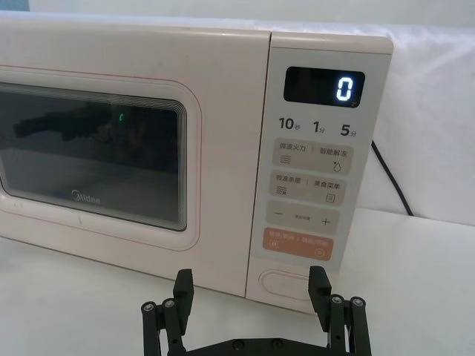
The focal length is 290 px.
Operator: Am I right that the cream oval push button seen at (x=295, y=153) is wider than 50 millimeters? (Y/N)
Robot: N.
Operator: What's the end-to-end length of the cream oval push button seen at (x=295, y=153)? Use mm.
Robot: 59 millimeters or so.
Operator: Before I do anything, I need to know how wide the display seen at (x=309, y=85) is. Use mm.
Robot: roughly 23 millimeters
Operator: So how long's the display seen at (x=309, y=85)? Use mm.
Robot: Around 53 millimeters, longest side.
